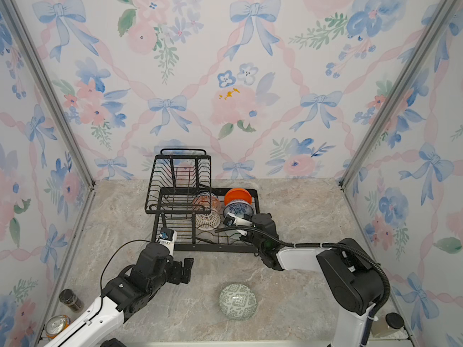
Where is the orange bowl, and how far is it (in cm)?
(235, 194), 107.3 cm
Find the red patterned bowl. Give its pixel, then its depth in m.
(206, 201), 0.821 m
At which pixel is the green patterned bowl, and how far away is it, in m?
(238, 302), 0.873 m
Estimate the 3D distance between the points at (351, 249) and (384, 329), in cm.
39.9
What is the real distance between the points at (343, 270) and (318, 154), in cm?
76.1
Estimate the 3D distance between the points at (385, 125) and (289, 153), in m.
0.354
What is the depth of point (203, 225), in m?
1.058
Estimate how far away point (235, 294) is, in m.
0.881
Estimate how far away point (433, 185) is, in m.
0.794
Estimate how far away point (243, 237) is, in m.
0.913
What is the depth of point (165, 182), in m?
0.920
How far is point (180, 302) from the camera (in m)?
0.883
